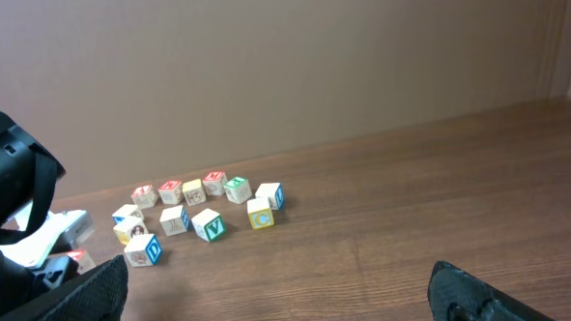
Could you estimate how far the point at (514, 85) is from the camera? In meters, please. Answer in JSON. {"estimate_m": 0.591}
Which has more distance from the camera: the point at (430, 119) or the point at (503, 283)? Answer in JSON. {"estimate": "point at (430, 119)"}
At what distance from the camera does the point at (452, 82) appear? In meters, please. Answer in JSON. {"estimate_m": 0.585}
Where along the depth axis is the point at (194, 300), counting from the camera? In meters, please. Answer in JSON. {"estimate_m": 0.333}
